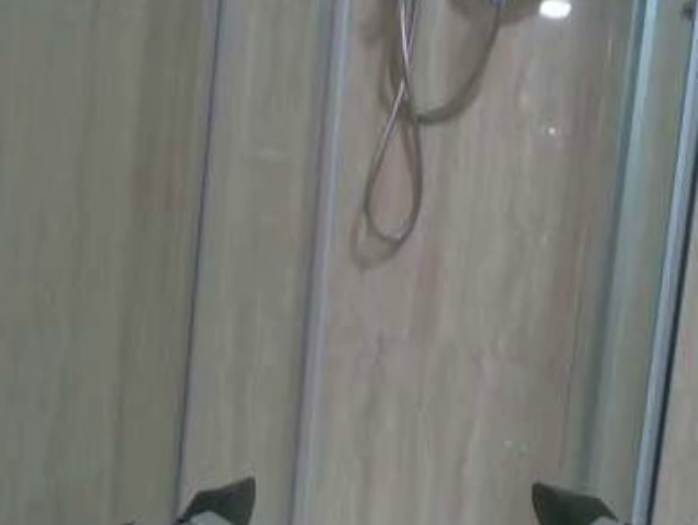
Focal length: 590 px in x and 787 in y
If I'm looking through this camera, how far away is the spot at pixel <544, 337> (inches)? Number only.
44.2
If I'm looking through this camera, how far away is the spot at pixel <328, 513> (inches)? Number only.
46.9
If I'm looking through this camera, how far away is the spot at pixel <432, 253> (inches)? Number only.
46.0
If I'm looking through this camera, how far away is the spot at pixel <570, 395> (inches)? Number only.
43.7
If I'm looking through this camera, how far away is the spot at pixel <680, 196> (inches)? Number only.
28.5
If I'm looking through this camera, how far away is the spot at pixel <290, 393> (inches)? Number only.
18.4
